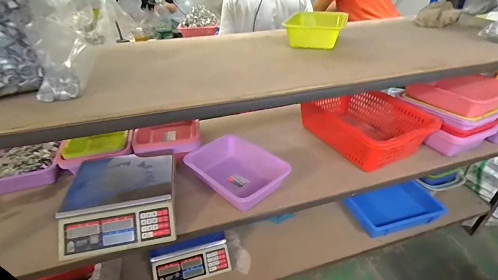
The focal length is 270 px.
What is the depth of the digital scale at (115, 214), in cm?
78.6
